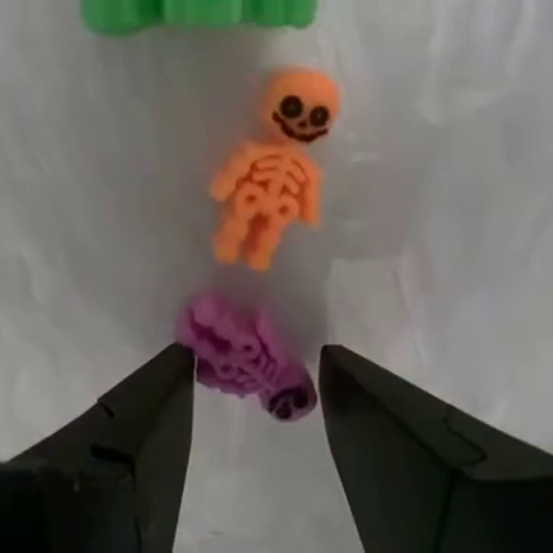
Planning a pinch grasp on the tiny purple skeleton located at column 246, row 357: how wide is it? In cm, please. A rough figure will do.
Probably around 2 centimeters.

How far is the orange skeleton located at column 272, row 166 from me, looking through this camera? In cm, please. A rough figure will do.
Somewhere near 8 centimeters.

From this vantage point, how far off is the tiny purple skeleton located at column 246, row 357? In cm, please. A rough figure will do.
10 centimeters or so.

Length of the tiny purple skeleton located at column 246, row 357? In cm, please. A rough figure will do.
My estimate is 3 centimeters.

